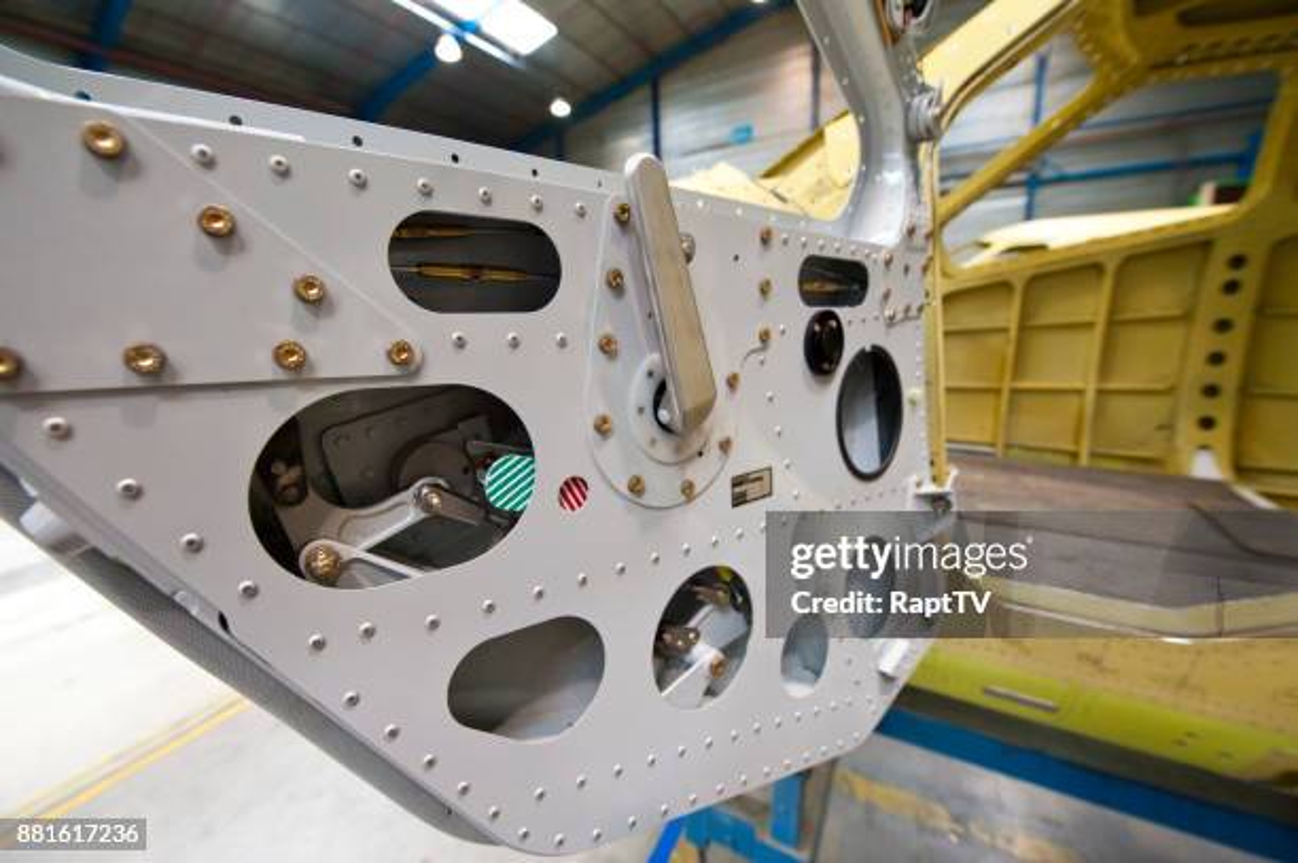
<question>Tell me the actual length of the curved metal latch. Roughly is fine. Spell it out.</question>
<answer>Sixteen centimetres.</answer>
